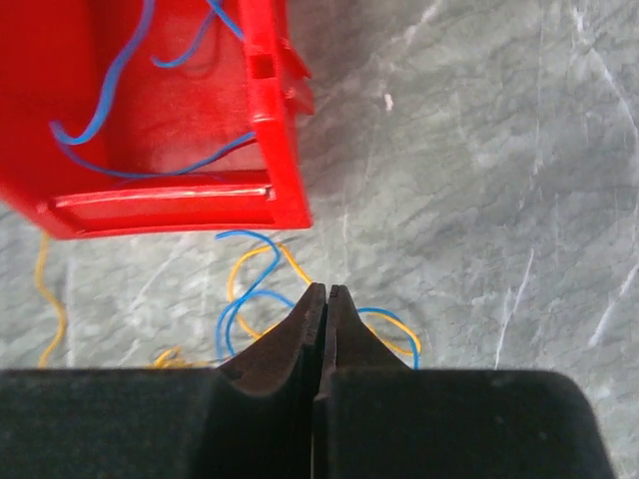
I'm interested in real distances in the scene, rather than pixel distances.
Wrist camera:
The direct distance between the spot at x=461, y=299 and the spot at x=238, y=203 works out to 119 millimeters.
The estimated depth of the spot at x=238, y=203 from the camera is 177 millimeters.
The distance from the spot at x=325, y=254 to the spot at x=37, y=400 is 187 millimeters.
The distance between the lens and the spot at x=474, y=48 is 194 millimeters.
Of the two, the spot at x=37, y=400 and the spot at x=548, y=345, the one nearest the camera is the spot at x=37, y=400.
